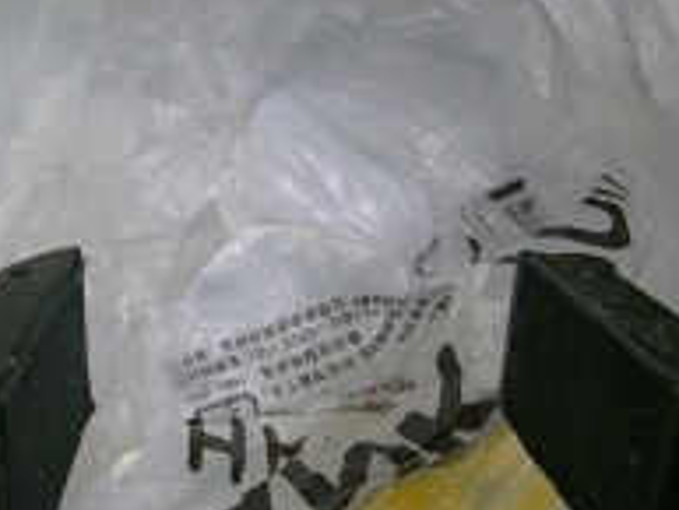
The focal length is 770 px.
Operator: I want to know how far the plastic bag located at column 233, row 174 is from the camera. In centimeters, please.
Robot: Close to 22.0 centimeters.
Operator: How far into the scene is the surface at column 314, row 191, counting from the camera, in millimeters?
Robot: Its depth is about 231 millimeters.
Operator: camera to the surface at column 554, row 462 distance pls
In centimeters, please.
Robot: Somewhere near 9.8 centimeters.
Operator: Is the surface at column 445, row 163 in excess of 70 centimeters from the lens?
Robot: No
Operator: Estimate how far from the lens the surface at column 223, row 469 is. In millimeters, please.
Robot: The depth is 162 millimeters.
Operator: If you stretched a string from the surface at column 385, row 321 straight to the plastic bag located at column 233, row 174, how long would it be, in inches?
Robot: I'd say 2.4 inches.
